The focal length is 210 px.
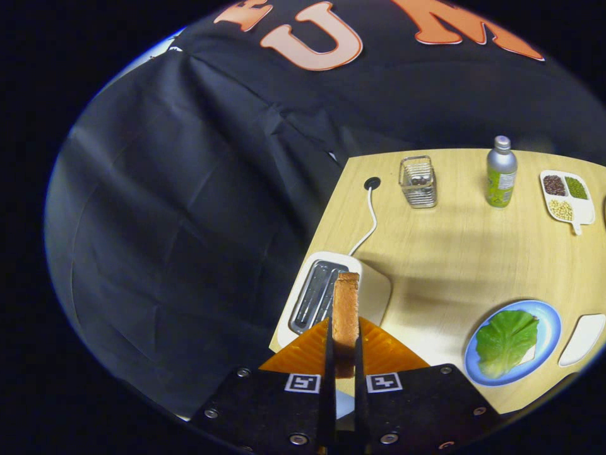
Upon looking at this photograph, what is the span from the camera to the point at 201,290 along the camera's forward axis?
662 millimetres

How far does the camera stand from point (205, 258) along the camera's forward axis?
0.690 meters

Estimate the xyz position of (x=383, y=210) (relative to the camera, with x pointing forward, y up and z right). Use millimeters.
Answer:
(537, 57, 219)

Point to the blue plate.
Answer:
(550, 328)

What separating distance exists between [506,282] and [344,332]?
38.2cm

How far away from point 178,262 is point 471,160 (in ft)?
3.268

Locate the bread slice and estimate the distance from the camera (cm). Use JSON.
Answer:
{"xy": [346, 309], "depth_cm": 11.6}

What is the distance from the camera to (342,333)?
10.5 centimetres

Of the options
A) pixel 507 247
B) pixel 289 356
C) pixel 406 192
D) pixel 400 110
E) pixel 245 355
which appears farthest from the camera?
pixel 245 355

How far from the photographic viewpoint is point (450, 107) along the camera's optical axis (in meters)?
0.405

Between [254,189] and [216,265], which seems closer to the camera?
[216,265]

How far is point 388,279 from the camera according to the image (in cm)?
42.1

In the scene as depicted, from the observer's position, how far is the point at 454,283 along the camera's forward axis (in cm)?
31.5

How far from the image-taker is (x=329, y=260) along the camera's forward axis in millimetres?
353

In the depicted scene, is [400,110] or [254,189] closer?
[400,110]

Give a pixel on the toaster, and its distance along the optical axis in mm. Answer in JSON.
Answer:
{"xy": [320, 293], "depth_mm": 341}

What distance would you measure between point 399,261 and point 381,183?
0.301 meters

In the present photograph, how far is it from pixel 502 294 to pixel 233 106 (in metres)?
1.140

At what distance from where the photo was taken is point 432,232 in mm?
406

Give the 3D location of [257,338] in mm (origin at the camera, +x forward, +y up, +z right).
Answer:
(756, -531, -221)
